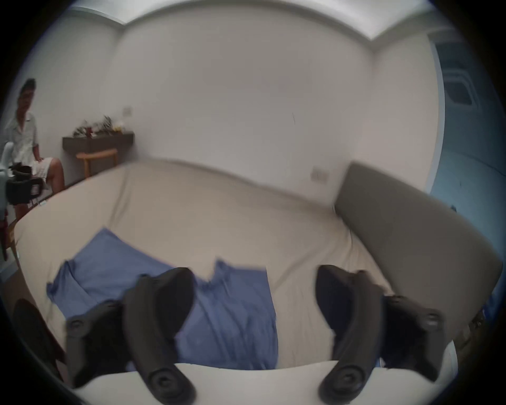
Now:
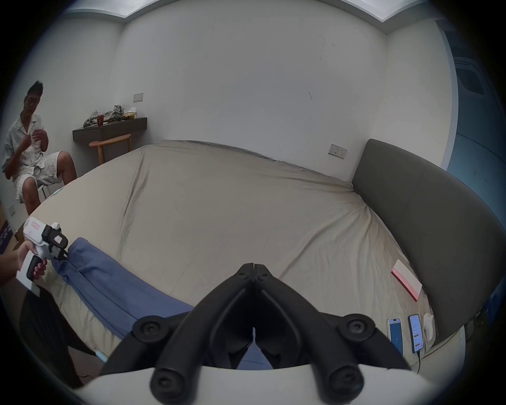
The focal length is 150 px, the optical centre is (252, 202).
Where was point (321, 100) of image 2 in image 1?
[305, 124]
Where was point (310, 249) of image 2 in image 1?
[284, 281]
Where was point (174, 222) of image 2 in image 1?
[151, 252]
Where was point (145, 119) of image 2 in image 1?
[132, 135]
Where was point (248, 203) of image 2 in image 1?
[225, 233]
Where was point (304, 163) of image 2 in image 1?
[286, 186]
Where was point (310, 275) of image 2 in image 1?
[282, 308]
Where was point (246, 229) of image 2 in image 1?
[220, 262]
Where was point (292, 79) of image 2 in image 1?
[278, 103]
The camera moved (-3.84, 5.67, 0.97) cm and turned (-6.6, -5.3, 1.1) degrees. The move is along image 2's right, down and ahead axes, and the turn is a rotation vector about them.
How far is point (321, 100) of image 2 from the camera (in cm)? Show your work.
Same point in image 1: (305, 124)
Lens distortion: too large to triangulate
Depth ≈ 99.6 cm
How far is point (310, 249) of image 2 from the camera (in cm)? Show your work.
Same point in image 1: (284, 281)
Lens distortion: too large to triangulate
Depth ≈ 47.1 cm
